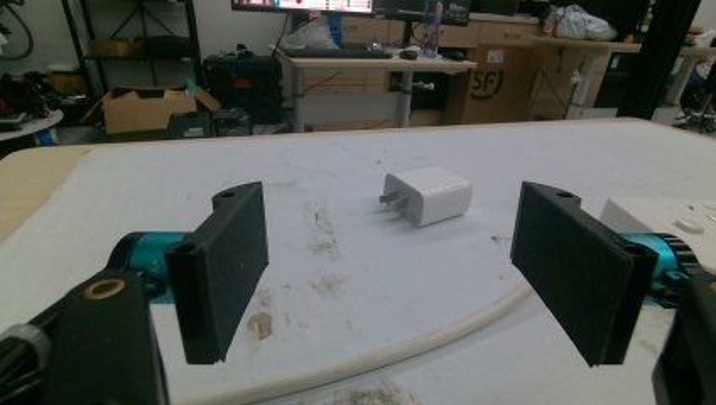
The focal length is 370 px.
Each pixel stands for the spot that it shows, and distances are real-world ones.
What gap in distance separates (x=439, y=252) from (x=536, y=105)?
2.90 m

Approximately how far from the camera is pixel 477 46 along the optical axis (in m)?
2.53

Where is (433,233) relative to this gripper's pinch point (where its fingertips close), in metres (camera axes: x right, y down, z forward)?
(0.043, 0.015, 0.147)

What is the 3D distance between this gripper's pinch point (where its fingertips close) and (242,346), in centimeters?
10.1

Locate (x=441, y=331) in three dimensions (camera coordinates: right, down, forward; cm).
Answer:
(4.0, 6.2, 17.7)

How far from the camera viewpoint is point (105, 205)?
27.2cm

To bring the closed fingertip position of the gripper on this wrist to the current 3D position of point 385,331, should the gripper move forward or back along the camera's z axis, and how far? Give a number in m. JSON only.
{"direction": "forward", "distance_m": 0.065}

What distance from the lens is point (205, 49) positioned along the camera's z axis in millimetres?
2789

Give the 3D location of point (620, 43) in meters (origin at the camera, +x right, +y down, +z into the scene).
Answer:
(1.472, -0.897, 2.042)

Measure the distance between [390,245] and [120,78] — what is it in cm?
318.1

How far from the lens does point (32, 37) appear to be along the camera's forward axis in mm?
2407

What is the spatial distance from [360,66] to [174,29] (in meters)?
2.05

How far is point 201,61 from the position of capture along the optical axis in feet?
9.13

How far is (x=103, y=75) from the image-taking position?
2.66m

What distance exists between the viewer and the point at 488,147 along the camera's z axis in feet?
1.43

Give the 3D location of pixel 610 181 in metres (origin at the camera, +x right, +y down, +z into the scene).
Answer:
(0.252, -0.021, 0.364)

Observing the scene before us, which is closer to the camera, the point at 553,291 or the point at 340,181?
the point at 553,291

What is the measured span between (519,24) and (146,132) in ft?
8.50

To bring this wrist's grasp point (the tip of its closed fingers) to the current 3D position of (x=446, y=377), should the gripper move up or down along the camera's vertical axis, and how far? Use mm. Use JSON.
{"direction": "down", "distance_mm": 68}

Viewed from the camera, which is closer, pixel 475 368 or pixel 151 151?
pixel 475 368

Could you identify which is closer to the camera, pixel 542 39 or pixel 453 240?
pixel 453 240

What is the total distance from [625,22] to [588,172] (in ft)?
7.47

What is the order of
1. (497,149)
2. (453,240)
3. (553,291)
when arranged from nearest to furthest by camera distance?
(553,291) → (453,240) → (497,149)

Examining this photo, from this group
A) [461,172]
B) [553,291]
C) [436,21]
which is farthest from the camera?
[436,21]

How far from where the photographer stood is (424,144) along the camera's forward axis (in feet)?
1.43

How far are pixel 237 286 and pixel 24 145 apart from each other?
2.84 meters

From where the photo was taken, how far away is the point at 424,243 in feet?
0.81
